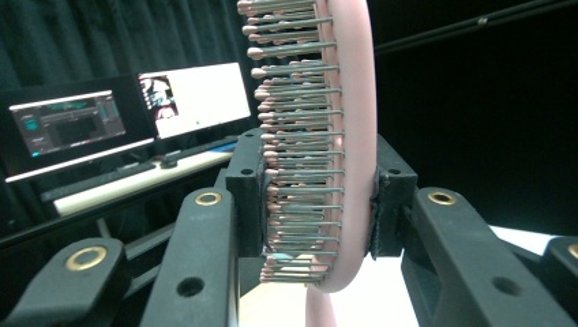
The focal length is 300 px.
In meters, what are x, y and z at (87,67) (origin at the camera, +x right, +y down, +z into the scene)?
(-1.115, -0.535, 1.628)

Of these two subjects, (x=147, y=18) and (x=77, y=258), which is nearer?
(x=77, y=258)

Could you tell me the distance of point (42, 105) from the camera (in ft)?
3.960

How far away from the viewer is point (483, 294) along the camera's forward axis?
0.051 meters

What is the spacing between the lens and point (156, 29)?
193.8cm

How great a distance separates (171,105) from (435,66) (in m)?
1.268

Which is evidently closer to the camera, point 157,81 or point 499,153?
point 499,153

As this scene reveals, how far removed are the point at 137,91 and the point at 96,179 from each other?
464 millimetres

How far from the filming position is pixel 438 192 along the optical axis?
0.080 meters

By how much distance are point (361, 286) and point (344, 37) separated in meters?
0.427

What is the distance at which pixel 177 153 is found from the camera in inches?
61.10

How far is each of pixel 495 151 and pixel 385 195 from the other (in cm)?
119.8

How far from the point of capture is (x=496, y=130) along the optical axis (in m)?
1.024

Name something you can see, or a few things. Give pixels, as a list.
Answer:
- desk [137, 180]

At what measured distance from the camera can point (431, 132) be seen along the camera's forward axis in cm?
120.7

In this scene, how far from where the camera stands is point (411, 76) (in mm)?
1206

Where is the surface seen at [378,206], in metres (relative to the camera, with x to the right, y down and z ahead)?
(0.026, 0.013, 0.087)

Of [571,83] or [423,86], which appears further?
[423,86]
